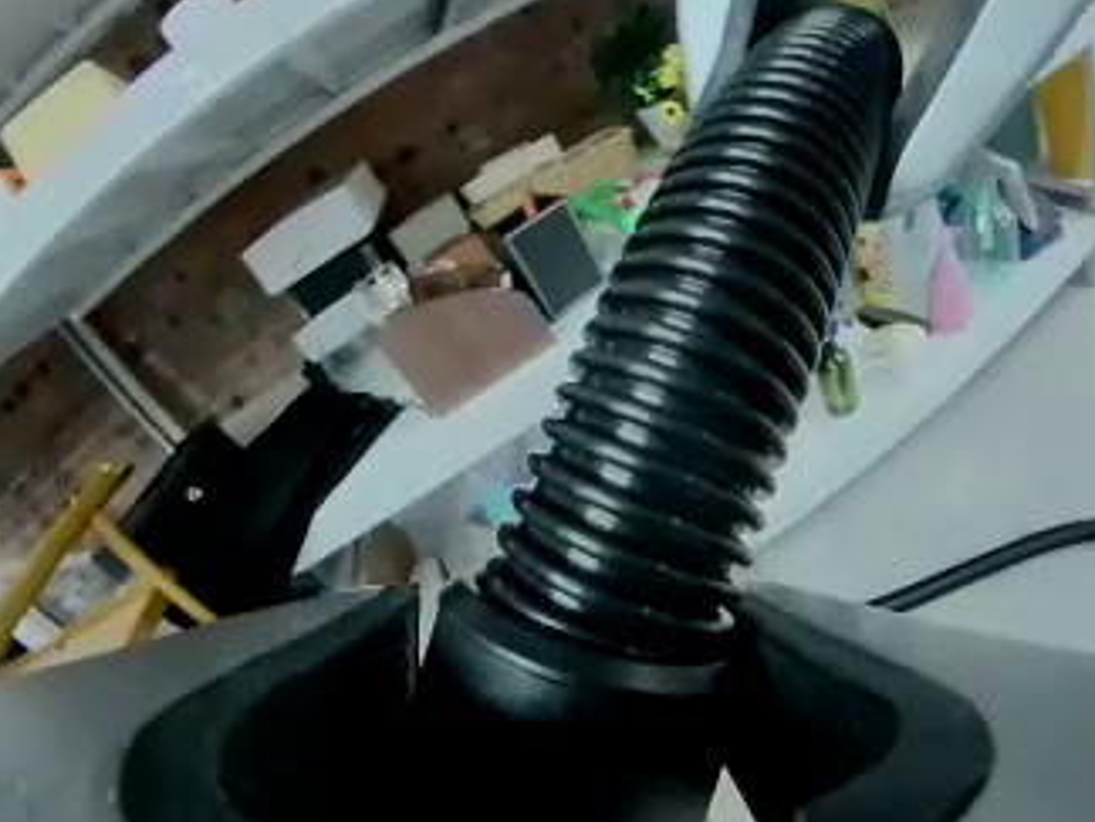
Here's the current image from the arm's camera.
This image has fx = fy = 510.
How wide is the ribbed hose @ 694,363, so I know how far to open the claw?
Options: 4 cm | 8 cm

4 cm

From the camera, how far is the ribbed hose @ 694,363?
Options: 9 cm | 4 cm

9 cm

